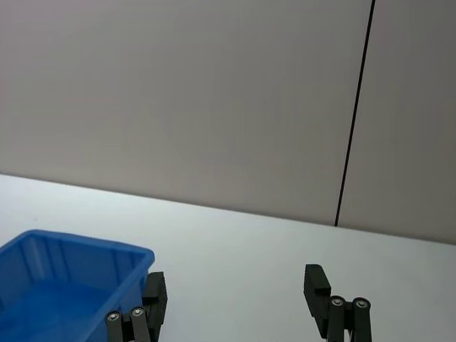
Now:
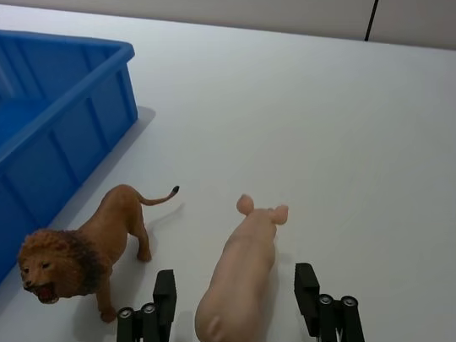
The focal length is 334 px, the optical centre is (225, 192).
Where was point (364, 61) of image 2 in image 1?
[335, 247]
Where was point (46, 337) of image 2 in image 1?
out of view
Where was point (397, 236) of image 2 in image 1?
out of view
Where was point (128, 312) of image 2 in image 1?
out of view
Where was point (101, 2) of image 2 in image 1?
[120, 183]
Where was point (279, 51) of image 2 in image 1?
[267, 236]
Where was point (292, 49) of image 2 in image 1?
[277, 233]
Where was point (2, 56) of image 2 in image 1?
[43, 250]
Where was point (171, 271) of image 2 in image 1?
out of view
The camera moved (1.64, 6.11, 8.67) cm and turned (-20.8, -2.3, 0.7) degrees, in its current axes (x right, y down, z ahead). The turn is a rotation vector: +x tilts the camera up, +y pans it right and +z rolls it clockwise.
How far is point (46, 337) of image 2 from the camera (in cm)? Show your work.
Same point in image 1: out of view, so can't triangulate
Depth by eye ≈ 18.6 cm
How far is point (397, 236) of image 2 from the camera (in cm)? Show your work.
Same point in image 1: out of view, so can't triangulate
Depth by eye ≈ 22.9 cm
